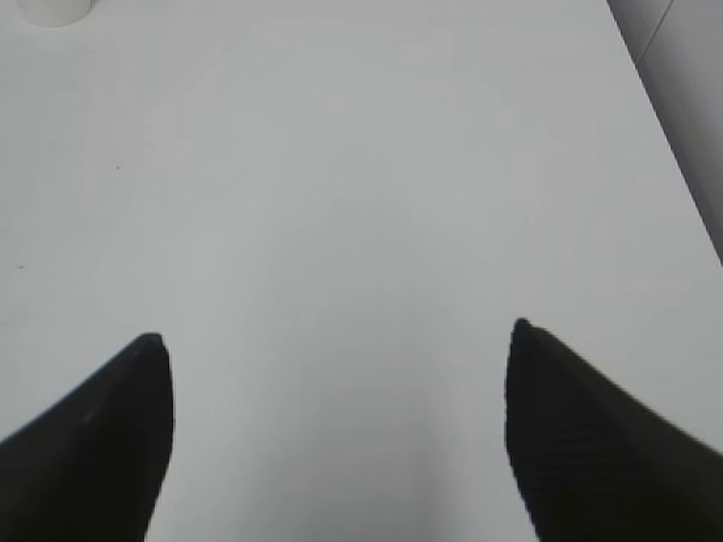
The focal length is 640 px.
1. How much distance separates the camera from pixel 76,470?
3.2 inches
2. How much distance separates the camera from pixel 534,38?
21.2 inches
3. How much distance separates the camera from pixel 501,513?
12.6 inches
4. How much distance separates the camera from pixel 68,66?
18.3 inches
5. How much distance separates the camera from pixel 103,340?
13.7 inches
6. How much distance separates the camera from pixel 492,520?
12.5 inches
